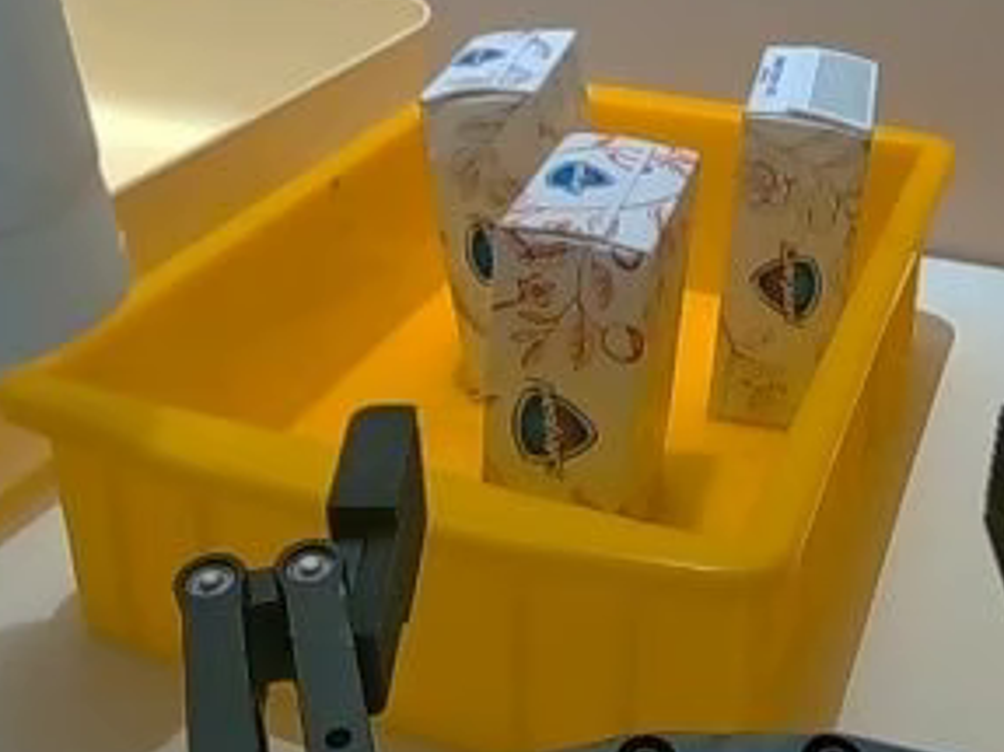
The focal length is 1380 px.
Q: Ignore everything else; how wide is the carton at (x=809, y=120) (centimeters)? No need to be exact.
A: 3cm.
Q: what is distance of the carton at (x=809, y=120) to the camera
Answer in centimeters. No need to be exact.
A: 37cm.
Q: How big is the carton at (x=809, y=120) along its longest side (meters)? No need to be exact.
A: 0.11m.
